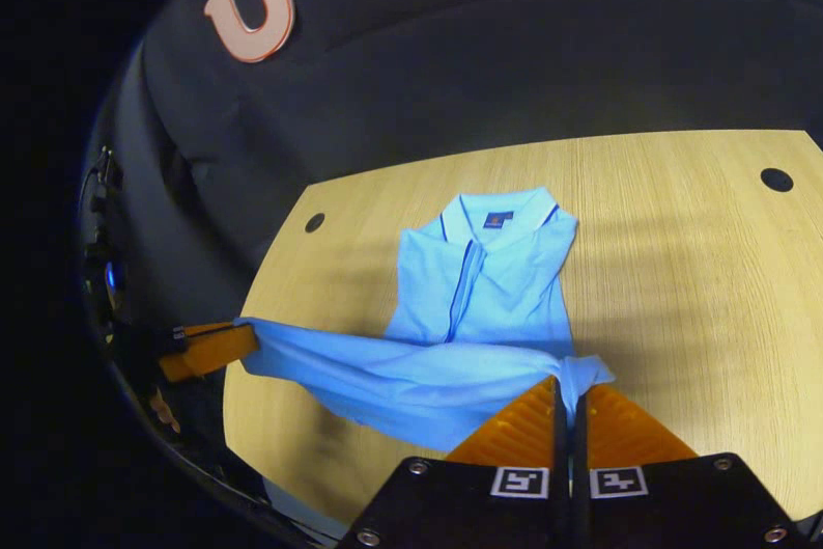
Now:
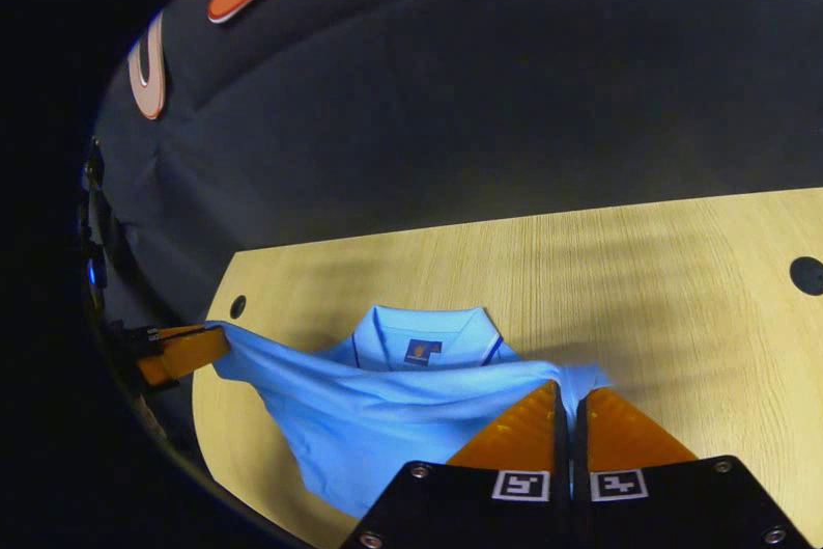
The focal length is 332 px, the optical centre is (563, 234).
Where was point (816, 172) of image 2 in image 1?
[785, 117]
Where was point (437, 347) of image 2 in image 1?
[510, 215]
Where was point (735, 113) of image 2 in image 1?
[712, 69]
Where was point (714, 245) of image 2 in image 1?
[705, 160]
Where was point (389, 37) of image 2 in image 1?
[511, 13]
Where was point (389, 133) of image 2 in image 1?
[495, 70]
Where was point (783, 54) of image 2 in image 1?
[738, 32]
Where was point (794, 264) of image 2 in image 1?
[764, 175]
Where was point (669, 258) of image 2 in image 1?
[673, 165]
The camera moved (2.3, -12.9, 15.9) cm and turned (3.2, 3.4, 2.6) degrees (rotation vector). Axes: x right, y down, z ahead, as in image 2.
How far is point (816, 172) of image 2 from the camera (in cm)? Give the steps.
In image 1: (785, 117)
Lens distortion: too large to triangulate
Depth ≈ 32.8 cm
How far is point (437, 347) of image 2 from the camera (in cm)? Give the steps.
In image 1: (510, 215)
Lens distortion: too large to triangulate
Depth ≈ 29.9 cm
